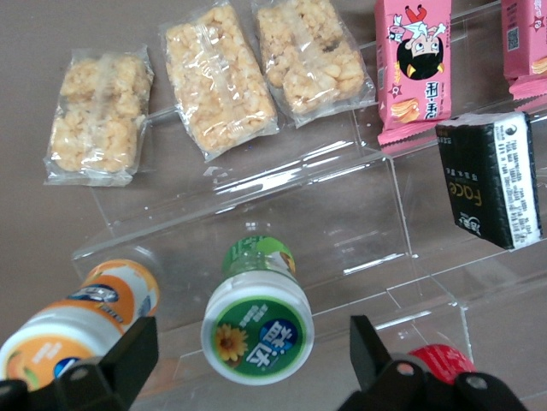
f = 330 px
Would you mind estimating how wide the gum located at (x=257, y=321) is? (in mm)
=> Somewhere near 50 mm.
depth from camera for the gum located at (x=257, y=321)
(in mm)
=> About 154 mm from the camera.
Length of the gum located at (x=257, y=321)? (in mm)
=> It comes to about 91 mm.
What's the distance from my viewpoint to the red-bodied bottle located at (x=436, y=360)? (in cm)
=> Roughly 17.3 cm.
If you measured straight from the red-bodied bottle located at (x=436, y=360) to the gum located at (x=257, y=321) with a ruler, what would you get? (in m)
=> Straight line: 0.099 m.
